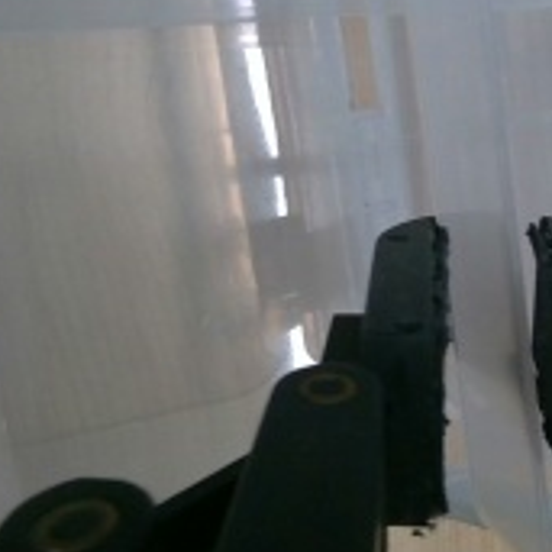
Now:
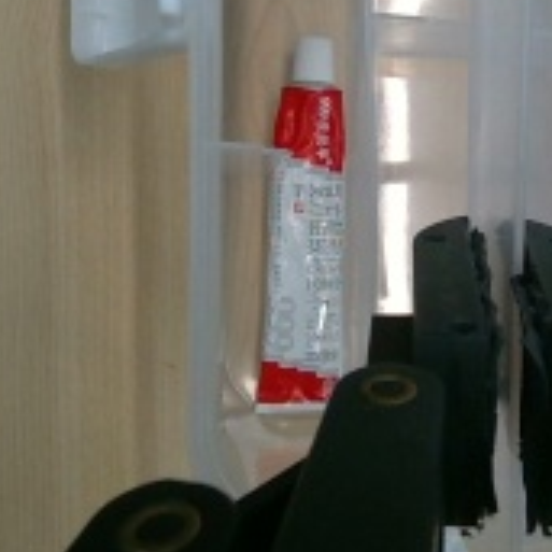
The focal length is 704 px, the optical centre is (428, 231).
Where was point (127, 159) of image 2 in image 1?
out of view
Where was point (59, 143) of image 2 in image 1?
out of view
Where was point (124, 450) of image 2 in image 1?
out of view
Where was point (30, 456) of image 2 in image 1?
out of view
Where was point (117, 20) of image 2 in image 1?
out of view
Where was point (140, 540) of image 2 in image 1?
on the gripper
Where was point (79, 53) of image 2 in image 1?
out of view
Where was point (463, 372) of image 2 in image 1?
on the gripper
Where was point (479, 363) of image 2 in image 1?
on the gripper
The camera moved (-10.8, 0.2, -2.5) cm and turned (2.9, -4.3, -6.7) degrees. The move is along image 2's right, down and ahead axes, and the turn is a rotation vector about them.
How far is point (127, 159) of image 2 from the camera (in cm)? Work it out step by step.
Same point in image 1: out of view, so can't triangulate
Depth by eye ≈ 24.6 cm
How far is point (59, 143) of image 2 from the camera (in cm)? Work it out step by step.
Same point in image 1: out of view, so can't triangulate
Depth by eye ≈ 23.9 cm
